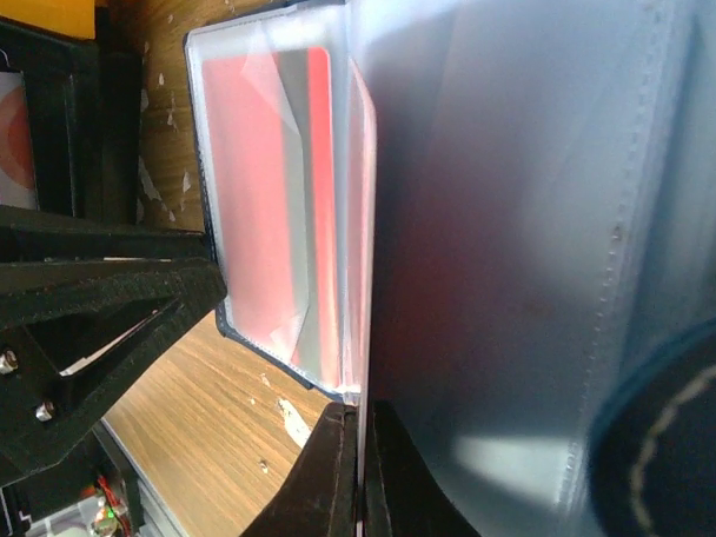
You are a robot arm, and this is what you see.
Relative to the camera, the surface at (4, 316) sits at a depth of 11.7 cm.
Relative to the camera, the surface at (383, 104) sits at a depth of 9.9 cm.
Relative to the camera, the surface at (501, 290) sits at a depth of 8.8 cm.
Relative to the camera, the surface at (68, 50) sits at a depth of 15.2 cm.
